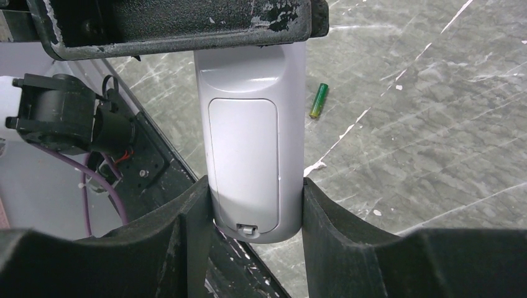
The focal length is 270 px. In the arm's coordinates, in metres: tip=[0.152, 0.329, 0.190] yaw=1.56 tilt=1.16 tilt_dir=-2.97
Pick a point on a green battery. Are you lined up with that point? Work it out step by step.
Green battery: at (319, 102)
Spot straight below the gripper: (257, 181)
Error right in the image ≈ 0.002 m
Error up in the image ≈ 0.117 m
Image right, in the arm's axes = (cos(yaw), sin(yaw)) = (cos(1.56), sin(1.56)) = (0.011, 1.000)
Image up, in the arm's axes = (-sin(yaw), cos(yaw)) = (-1.000, 0.011)
Move = error right × image right + error up × image up = 0.002 × (0.011, 1.000) + 0.117 × (-1.000, 0.011) = (-0.117, 0.003) m
Target = tip + move = (0.152, 0.329) + (-0.117, 0.003) = (0.035, 0.332) m
Distance to move = √((-0.117)² + 0.003²) = 0.117 m
Lined up (within 0.02 m)? 0.117 ≥ 0.02, so no
